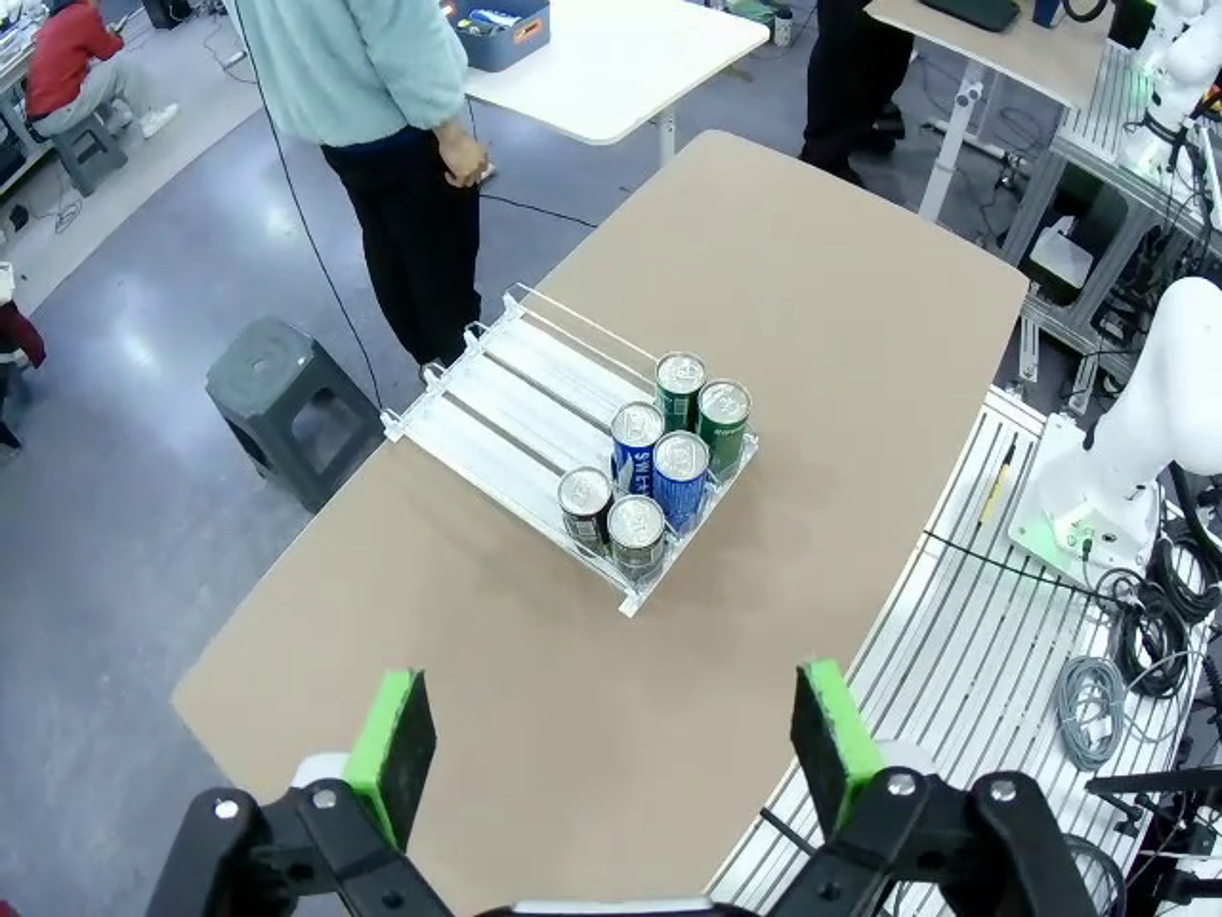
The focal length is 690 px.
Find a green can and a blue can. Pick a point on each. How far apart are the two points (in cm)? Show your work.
Green can: pixel (722, 405), depth ≈ 65.2 cm
Blue can: pixel (680, 457), depth ≈ 62.8 cm
Gap in the image plane ≈ 6.6 cm
Depth gap = 65.2 - 62.8 = 2.4 cm
Straight-line distance = √(gap in the image plane² + depth gap²) = √(6.6² + 2.4²) = 7.0 cm
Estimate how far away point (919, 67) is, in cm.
269.9
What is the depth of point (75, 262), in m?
2.43
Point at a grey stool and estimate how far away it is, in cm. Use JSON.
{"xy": [90, 153], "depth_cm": 267.5}
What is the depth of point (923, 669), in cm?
78.2
